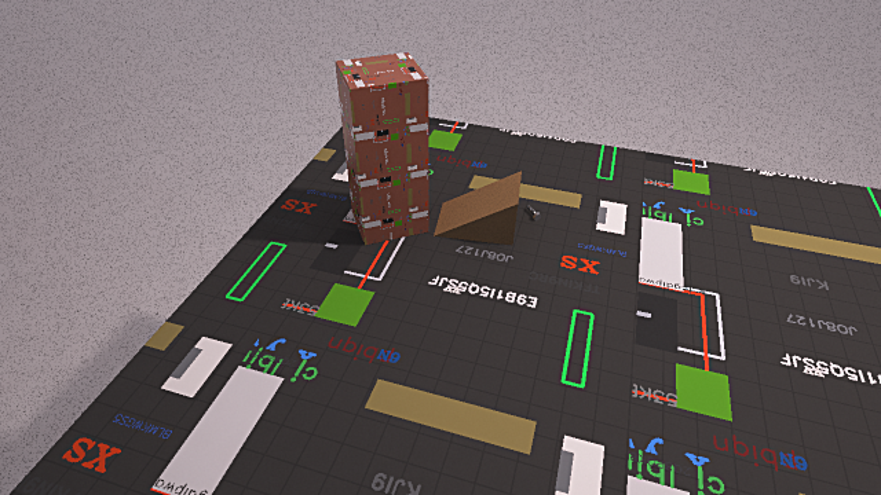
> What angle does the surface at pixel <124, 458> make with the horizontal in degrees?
0
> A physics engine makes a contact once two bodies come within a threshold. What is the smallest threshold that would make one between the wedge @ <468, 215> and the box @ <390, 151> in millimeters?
7
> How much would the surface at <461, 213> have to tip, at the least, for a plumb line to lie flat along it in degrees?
57
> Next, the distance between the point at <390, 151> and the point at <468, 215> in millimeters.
126
